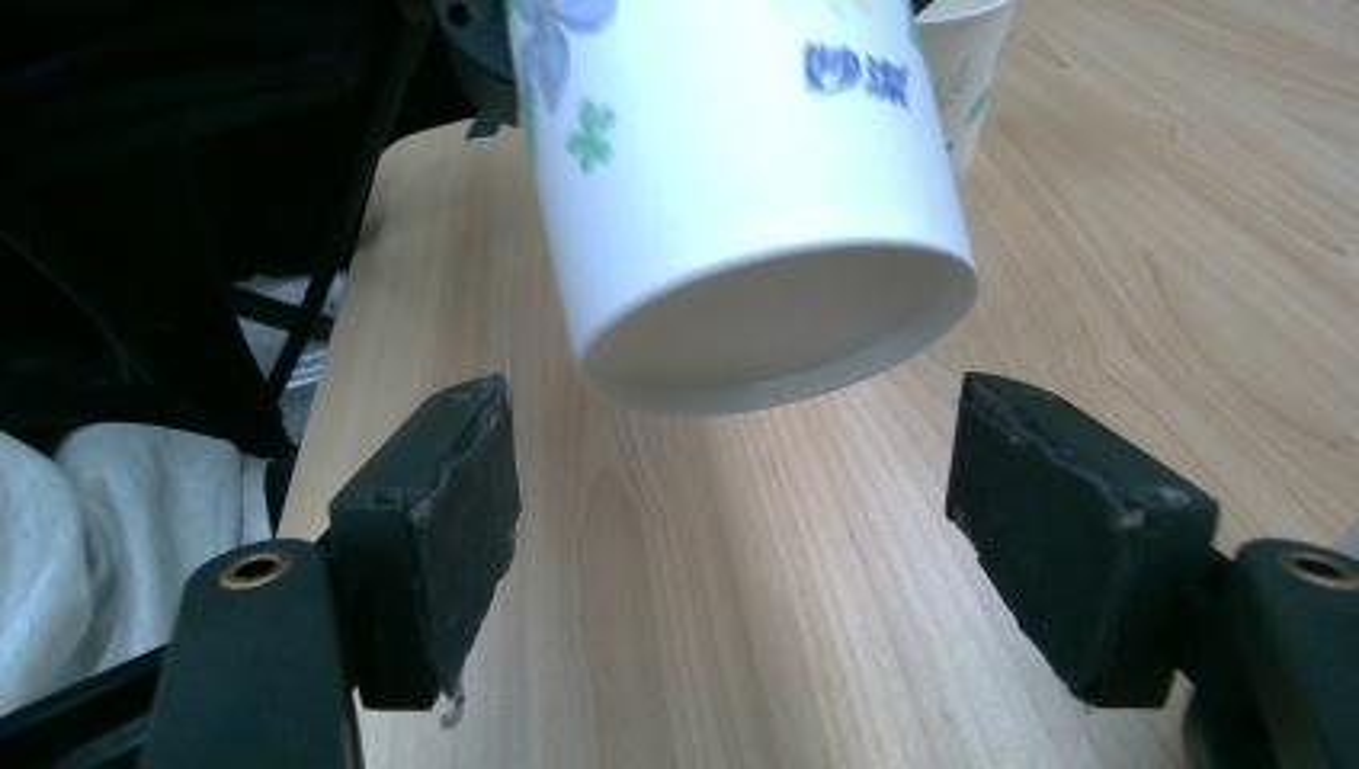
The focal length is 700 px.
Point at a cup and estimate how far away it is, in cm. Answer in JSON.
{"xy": [761, 251], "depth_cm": 7.6}
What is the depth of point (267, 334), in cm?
123.2
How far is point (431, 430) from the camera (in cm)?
8.1
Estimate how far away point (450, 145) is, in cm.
45.0
